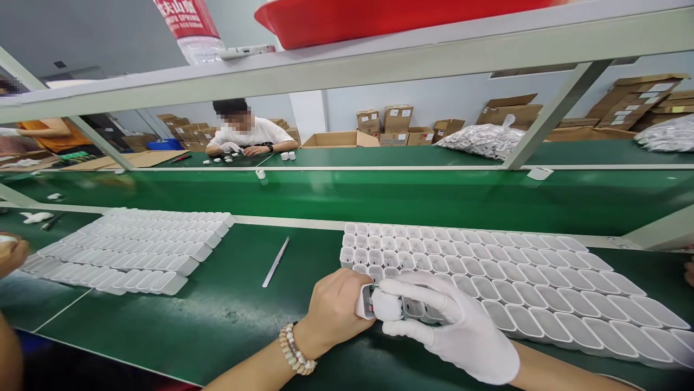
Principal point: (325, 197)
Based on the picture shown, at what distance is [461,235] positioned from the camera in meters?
0.378

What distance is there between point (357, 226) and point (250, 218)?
32.6 centimetres

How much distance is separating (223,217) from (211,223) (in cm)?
3.5

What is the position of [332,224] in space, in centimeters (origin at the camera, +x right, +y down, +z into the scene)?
(1.8, 9.1, 43.4)

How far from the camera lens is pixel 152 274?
37.0 cm

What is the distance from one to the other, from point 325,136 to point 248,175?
30.91 inches

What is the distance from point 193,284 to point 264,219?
0.239 m

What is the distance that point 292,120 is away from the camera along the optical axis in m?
3.298

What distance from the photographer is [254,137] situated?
3.818 feet

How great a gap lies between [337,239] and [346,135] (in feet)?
4.344

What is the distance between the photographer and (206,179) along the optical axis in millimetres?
1218

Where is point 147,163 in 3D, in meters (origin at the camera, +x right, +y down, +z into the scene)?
(-1.326, -0.327, 1.285)

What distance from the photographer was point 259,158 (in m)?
1.198

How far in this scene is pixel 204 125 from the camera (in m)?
4.014

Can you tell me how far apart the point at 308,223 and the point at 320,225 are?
3.3 centimetres

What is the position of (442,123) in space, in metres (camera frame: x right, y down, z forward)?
(1.983, -1.627, 2.907)

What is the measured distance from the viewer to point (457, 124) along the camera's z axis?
2.789 metres

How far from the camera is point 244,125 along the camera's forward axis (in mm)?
1015
